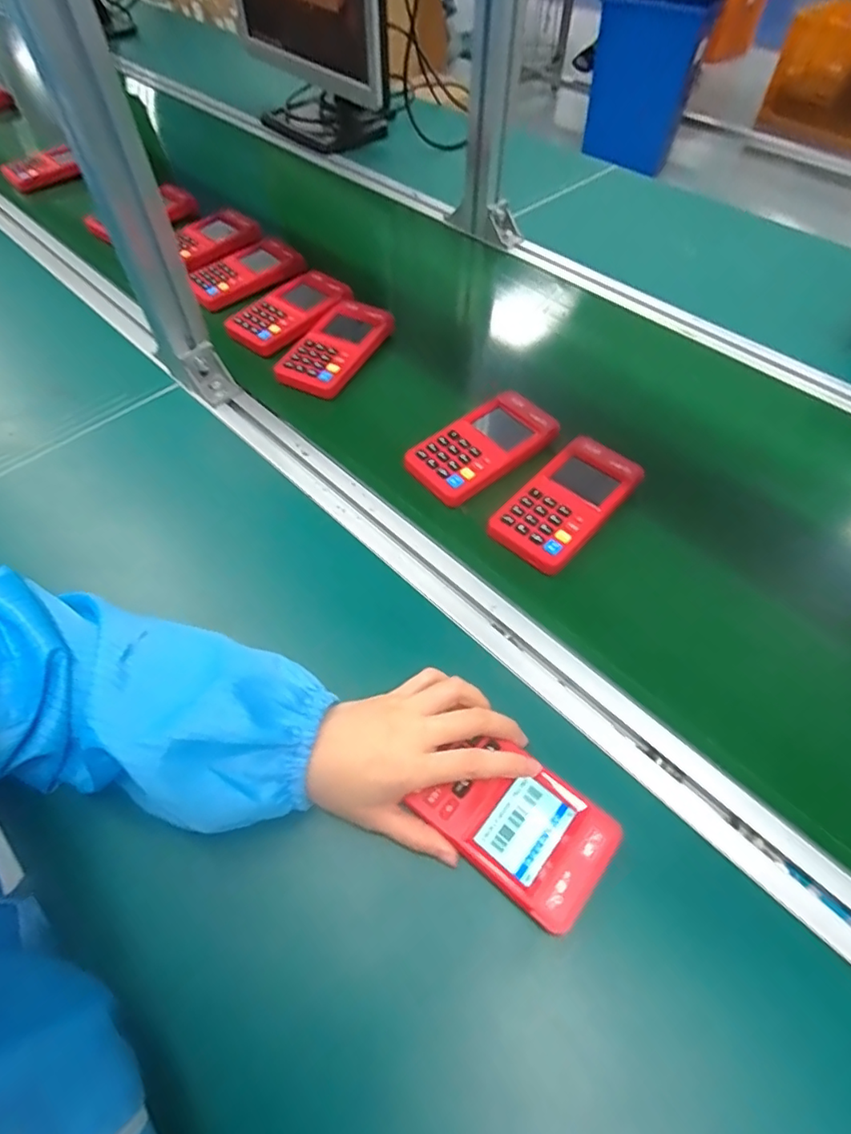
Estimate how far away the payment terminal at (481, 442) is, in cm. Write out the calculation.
Opposite edges: (423, 486), (540, 408)
True size ≈ 12.9 cm
Size in the image = √((540 − 423)² + (486 − 408)²) = 141 px
Focal length ≈ 550 px
Depth = focal length × true size / size in the image = 550 × 12.9 / 141 = 50.3 cm
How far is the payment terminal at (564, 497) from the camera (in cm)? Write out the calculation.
Opposite edges: (612, 450), (516, 554)
True size ≈ 12.1 cm
Size in the image = √((612 − 516)² + (554 − 450)²) = 142 px
Depth = focal length × true size / size in the image = 550 × 12.1 / 142 = 46.9 cm
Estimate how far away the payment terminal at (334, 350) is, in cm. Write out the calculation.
Opposite edges: (374, 307), (297, 390)
True size ≈ 12.2 cm
Size in the image = √((374 − 297)² + (390 − 307)²) = 113 px
Depth = focal length × true size / size in the image = 550 × 12.2 / 113 = 59.4 cm
